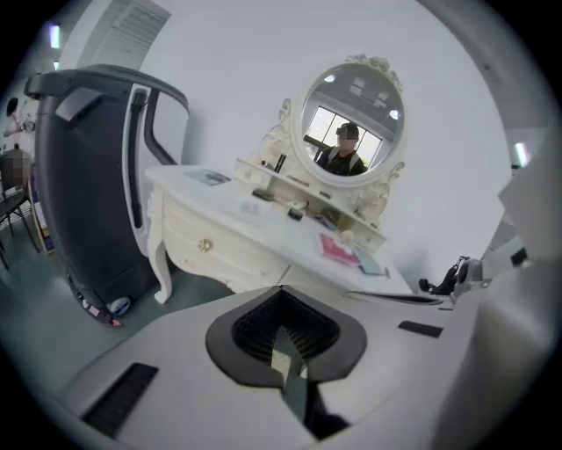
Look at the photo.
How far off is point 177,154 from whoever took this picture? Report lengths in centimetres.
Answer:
Point 177,154 sits about 54.2 centimetres away.
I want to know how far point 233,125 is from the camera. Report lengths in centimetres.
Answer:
Around 57.4 centimetres.
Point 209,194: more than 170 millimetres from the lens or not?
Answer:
Yes.
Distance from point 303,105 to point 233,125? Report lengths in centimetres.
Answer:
Roughly 36.3 centimetres.
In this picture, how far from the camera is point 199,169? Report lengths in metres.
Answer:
0.445 metres, roughly.
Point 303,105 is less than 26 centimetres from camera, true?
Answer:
No.
